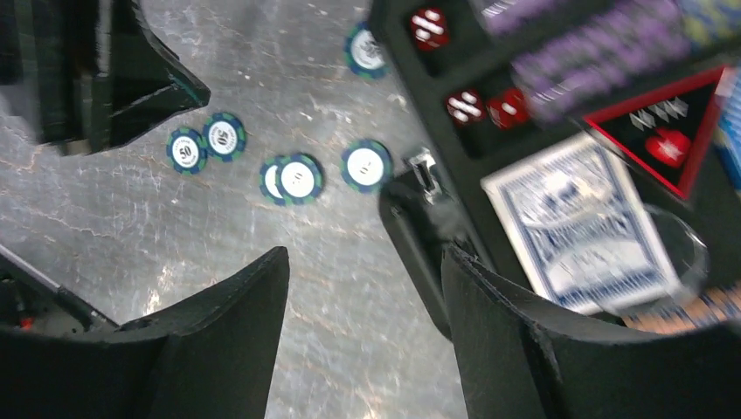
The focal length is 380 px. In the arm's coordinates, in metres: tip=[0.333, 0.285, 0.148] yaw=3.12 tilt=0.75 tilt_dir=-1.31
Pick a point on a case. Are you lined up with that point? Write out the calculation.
Case: at (476, 153)
Where the gripper would land if lowered straight down: (409, 206)
Error right in the picture ≈ 0.043 m
Error up in the picture ≈ 0.038 m
Picture right, in the arm's axes = (cos(yaw), sin(yaw)) = (cos(3.12), sin(3.12)) = (-1.000, 0.022)
Picture up, in the arm's axes = (-sin(yaw), cos(yaw)) = (-0.022, -1.000)
Move = error right × picture right + error up × picture up = 0.043 × (-1.000, 0.022) + 0.038 × (-0.022, -1.000) = (-0.044, -0.037) m
New position = tip + move = (0.333, 0.285) + (-0.044, -0.037) = (0.289, 0.248) m
Distance to move = √((-0.044)² + (-0.037)²) = 0.057 m
Lined up (within 0.02 m)? 0.057 ≥ 0.02, so no
